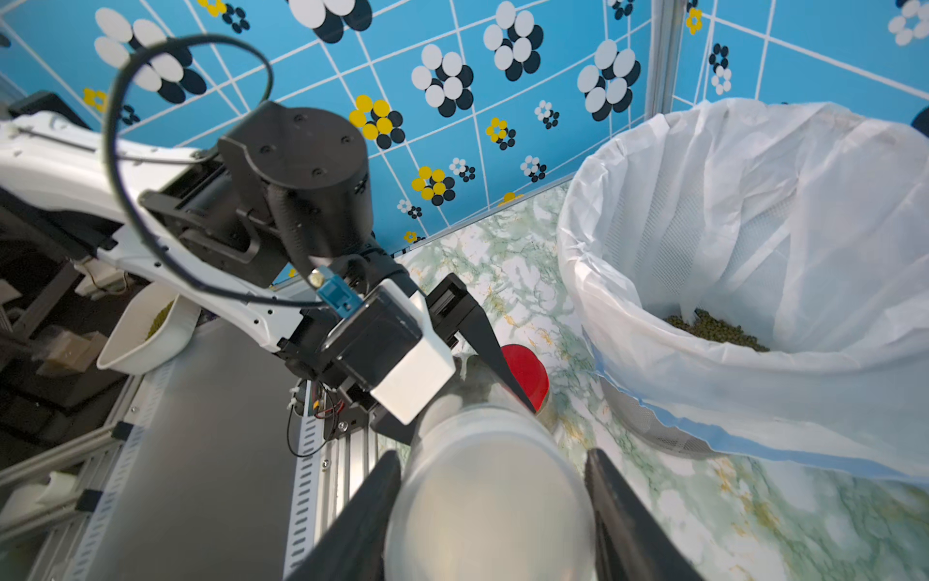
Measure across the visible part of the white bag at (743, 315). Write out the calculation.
Actual size ≈ 25.9 cm
Opposite edges: (743, 99), (743, 452)
Size in pixels = 452 - 99 = 353 px
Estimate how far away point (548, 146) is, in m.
0.71
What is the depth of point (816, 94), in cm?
43.5
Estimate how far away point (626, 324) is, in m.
0.20
